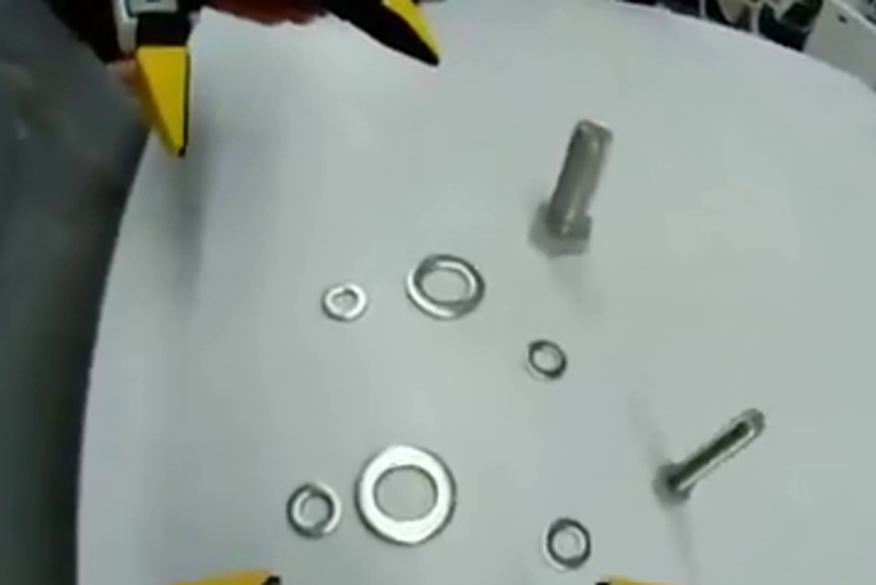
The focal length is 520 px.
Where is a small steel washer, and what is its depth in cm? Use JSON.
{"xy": [409, 532], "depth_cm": 17.4}
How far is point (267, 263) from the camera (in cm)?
23.7
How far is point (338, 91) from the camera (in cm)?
32.9
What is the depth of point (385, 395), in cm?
20.3
